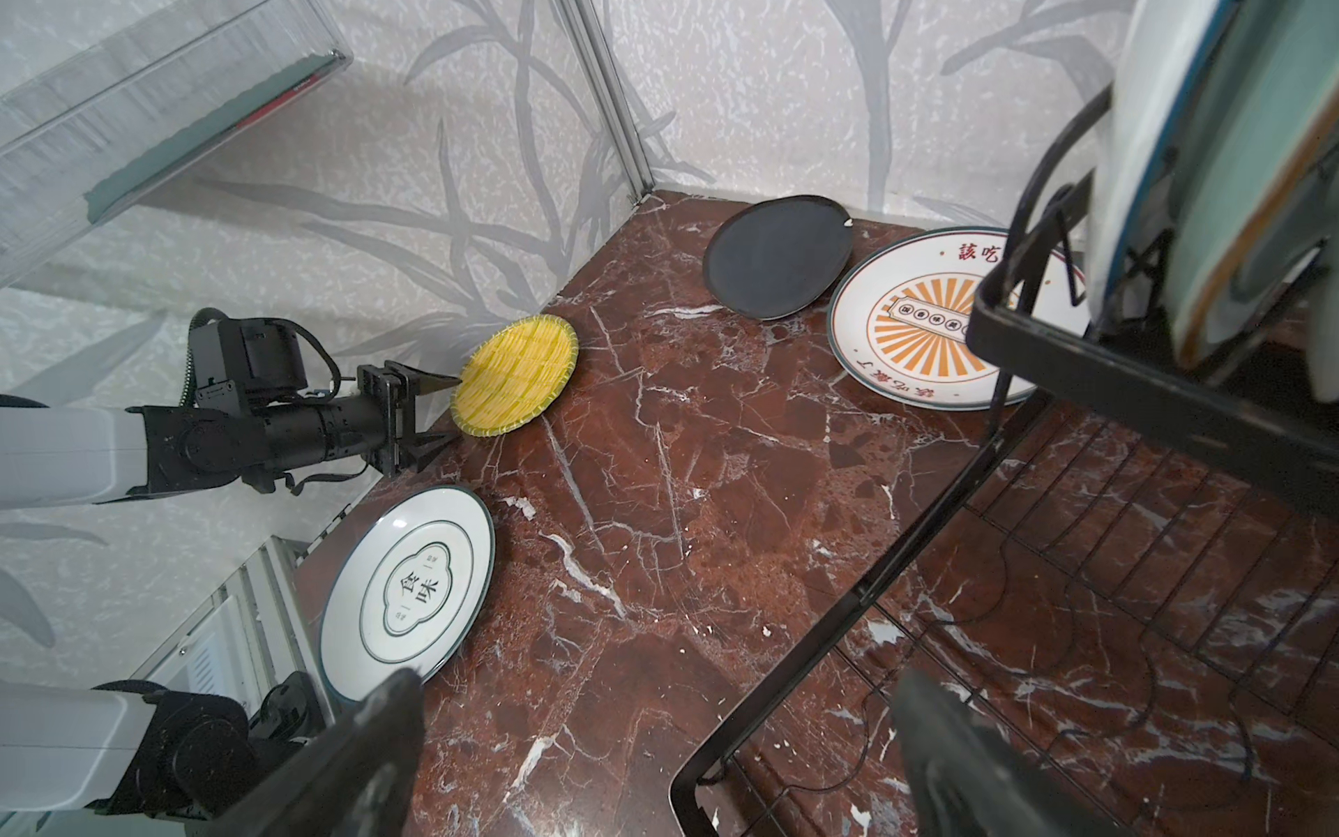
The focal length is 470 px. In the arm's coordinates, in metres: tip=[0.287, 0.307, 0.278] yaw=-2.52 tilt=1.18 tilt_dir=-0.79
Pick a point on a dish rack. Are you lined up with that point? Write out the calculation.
Dish rack: pixel (1131, 385)
Where the gripper would land if lowered vertically: (805, 782)
Error right in the image ~ 0.117 m
Error up in the image ~ 0.057 m
Image right, in the arm's axes = (cos(yaw), sin(yaw)) = (cos(-2.52), sin(-2.52)) = (-0.813, -0.582)
Image up, in the arm's axes = (-sin(yaw), cos(yaw)) = (0.582, -0.813)
Move = error right * image right + error up * image up = 0.117 * (-0.813, -0.582) + 0.057 * (0.582, -0.813) = (-0.062, -0.114) m
Target = tip + move = (0.287, 0.307) + (-0.062, -0.114) = (0.225, 0.193) m
Distance to move = sqrt((-0.062)**2 + (-0.114)**2) = 0.130 m
Lined up (within 0.02 m)? 0.130 >= 0.02, so no
